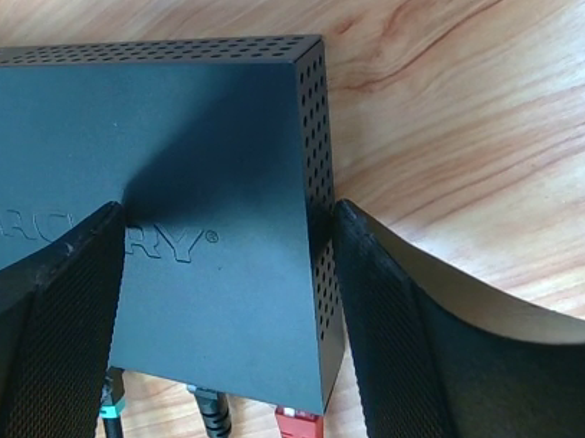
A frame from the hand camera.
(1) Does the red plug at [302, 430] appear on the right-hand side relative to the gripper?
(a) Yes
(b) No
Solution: a
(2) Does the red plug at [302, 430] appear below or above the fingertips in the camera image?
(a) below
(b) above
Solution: a
